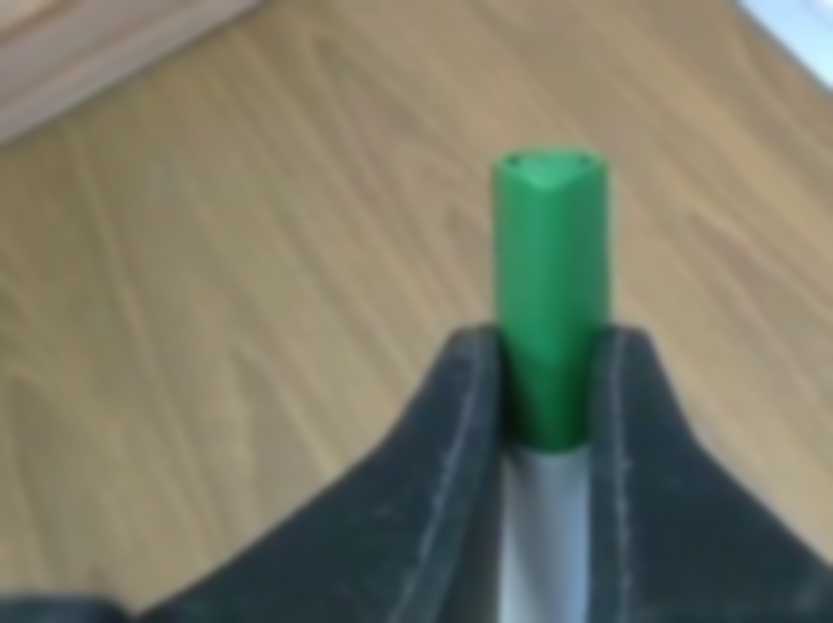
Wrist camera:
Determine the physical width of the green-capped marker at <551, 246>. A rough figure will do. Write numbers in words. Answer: One centimetre
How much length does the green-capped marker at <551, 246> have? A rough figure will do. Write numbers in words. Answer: Three centimetres
